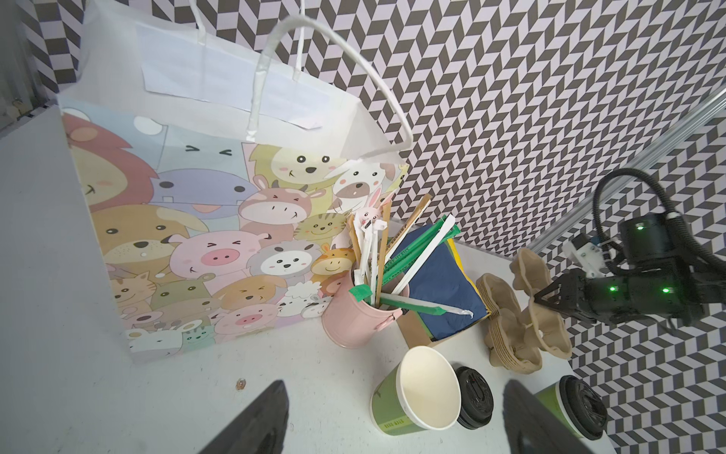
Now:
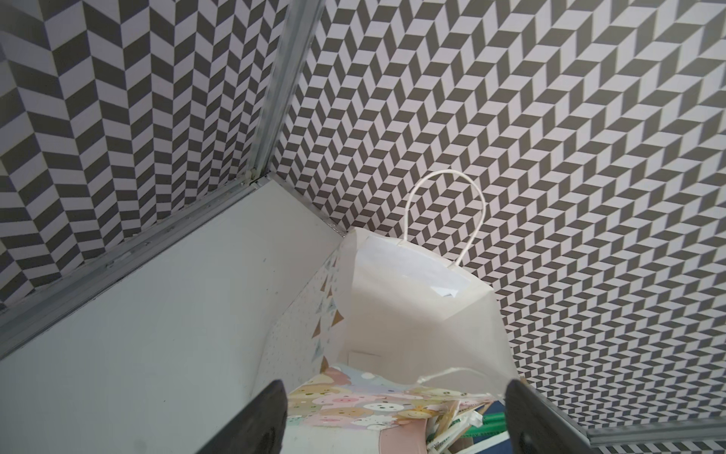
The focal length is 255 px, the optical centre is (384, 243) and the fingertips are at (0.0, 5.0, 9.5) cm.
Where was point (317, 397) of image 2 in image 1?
[168, 254]
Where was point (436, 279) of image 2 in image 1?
[290, 105]
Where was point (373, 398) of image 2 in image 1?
[254, 241]
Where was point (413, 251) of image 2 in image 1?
[231, 56]
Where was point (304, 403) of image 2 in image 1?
[167, 281]
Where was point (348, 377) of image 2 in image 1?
[131, 147]
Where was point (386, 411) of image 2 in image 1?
[296, 271]
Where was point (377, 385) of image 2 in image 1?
[191, 159]
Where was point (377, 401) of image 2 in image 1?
[267, 249]
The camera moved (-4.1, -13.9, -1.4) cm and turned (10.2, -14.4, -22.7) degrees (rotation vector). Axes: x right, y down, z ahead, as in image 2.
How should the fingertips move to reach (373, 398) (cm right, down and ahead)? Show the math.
Same point in image 1: (254, 241)
Lens distortion: small
Without the rotation = (254, 241) rotated by (-10.2, 14.4, 22.7) degrees = (327, 250)
Parallax in y = 250 − 398 = -148 px
Pixels from centre = 250 − 243 = 7 px
Depth = (focal length × move down − pixels from centre × move ahead) ÷ parallax = (255 × (-13.9) − 7 × (-1.4)) ÷ (-148) = (-3544.5 − (-9.8)) ÷ (-148) = -3534.7 ÷ (-148) = 23.9 cm
Right of the camera ≈ -1.1 cm
Down from the camera ≈ 13.6 cm
Offset = (right, down, depth) − fingertips = (-1.1, 13.6, 23.9) − (0.0, 5.0, 9.5) = (-1.1, 8.6, 14.4) cm
Between the fingers? no
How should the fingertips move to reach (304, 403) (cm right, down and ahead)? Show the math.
Same point in image 1: (167, 281)
Lens distortion: small
Without the rotation = (167, 281) rotated by (-10.2, 14.4, 22.7) degrees = (250, 254)
Parallax in y = 254 − 403 = -149 px
Pixels from centre = 254 − 243 = 11 px
Depth = (focal length × move down − pixels from centre × move ahead) ÷ parallax = (255 × (-13.9) − 11 × (-1.4)) ÷ (-149) = (-3544.5 − (-15.4)) ÷ (-149) = -3529.1 ÷ (-149) = 23.7 cm
Right of the camera ≈ -7.6 cm
Down from the camera ≈ 14.0 cm
Offset = (right, down, depth) − fingertips = (-7.6, 14.0, 23.7) − (0.0, 5.0, 9.5) = (-7.6, 9.0, 14.2) cm
Between the fingers? no
